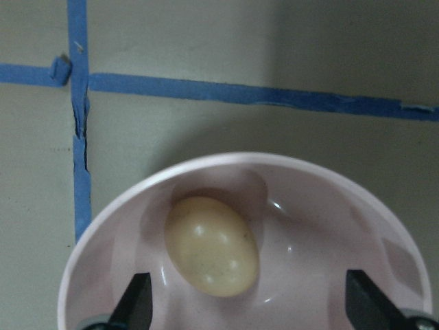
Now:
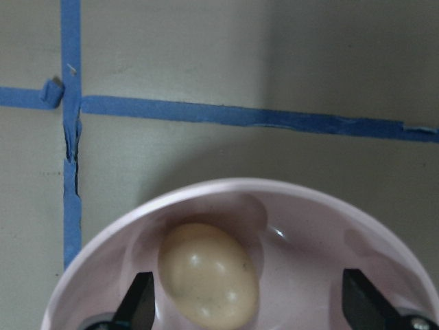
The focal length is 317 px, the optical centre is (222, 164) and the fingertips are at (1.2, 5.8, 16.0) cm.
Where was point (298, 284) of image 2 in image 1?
[297, 256]
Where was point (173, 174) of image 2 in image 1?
[178, 151]
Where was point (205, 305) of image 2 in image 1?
[209, 272]
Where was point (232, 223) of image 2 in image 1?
[234, 197]
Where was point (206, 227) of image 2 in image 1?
[209, 200]
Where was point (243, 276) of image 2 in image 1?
[244, 246]
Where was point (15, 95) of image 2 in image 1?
[25, 73]
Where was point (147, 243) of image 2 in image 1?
[154, 215]
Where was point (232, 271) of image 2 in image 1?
[234, 241]
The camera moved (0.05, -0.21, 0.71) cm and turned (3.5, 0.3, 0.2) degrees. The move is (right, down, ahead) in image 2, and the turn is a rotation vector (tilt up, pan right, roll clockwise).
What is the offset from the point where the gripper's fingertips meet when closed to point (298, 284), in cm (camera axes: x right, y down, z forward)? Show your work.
Match in image 1: (297, 256)
Lens distortion: small
Corrected for the turn = (297, 256) rotated by (-3.5, -0.3, -0.2) degrees = (297, 277)
Disparity in y = 277 − 284 = -7 px, too small to triangulate
Estimated depth ≈ 17.7 cm
Right of the camera = (x − centre x) × depth / focal length = (298 − 222) × 17.7 / 317 = 4.2 cm
Down from the camera = (y − centre y) × depth / focal length = (284 − 164) × 17.7 / 317 = 6.7 cm
From the fingertips = (right, down, depth) − fingertips = (4.2, 6.7, 17.7) − (1.2, 5.8, 16.0) = (3.0, 0.9, 1.7) cm
Between the fingers? no
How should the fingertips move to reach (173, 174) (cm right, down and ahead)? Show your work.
Match in image 1: (178, 151)
Lens distortion: small
Corrected for the turn = (178, 151) rotated by (-3.5, -0.3, -0.2) degrees = (176, 171)
Disparity in x = 176 − 173 = 3 px, too small to triangulate
Estimated depth ≈ 17.3 cm
Right of the camera = (x − centre x) × depth / focal length = (173 − 222) × 17.3 / 317 = -2.7 cm
Down from the camera = (y − centre y) × depth / focal length = (174 − 164) × 17.3 / 317 = 0.5 cm
From the fingertips = (right, down, depth) − fingertips = (-2.7, 0.5, 17.3) − (1.2, 5.8, 16.0) = (-3.9, -5.3, 1.3) cm
Between the fingers? no
